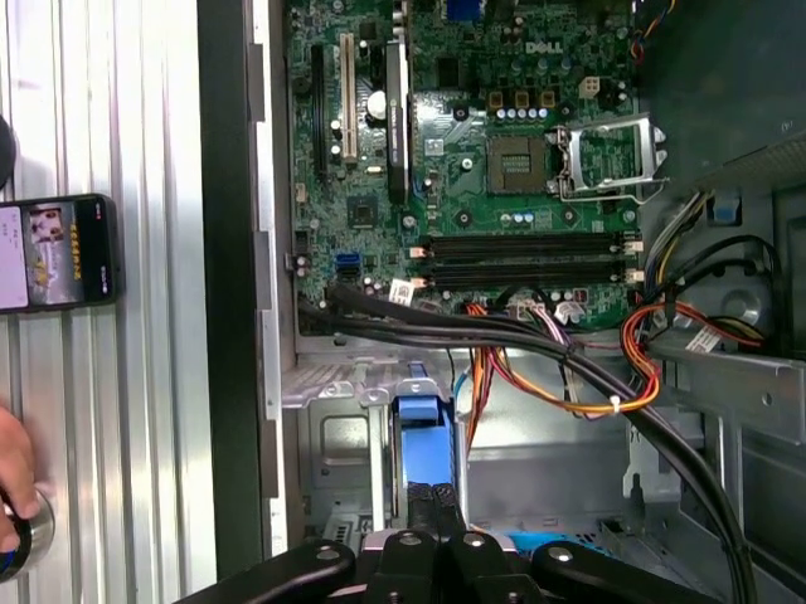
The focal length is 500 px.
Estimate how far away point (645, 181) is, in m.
0.331
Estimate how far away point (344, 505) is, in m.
0.365
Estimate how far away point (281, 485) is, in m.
0.202
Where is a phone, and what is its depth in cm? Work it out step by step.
Position in the image: (56, 251)
Opposite edges: (53, 196), (63, 308)
Span in pixels = sqrt((63 - 53)^2 + (308 - 196)^2) = 112 px
Physical span: about 8.0 cm
Distance from the camera = focal length * physical span / span in pixels = 500 * 8.0 / 112 = 35.7 cm
